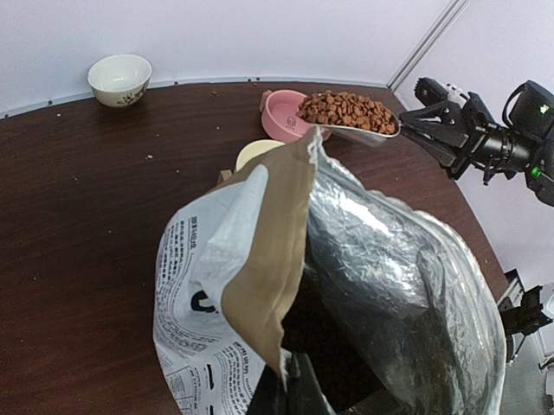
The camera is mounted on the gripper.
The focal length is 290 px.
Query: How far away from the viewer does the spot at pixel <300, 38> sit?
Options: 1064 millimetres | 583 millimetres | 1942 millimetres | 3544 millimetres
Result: 583 millimetres
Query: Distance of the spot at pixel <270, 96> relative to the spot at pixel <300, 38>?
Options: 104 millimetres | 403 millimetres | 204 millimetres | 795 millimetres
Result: 204 millimetres
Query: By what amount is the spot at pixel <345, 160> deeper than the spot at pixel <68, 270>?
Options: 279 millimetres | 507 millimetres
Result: 279 millimetres
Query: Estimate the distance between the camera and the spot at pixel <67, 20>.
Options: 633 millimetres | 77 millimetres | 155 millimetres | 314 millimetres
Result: 314 millimetres
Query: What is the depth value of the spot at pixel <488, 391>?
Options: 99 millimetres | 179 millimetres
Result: 99 millimetres
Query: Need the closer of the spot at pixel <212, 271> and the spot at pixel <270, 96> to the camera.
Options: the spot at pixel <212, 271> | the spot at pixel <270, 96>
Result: the spot at pixel <212, 271>
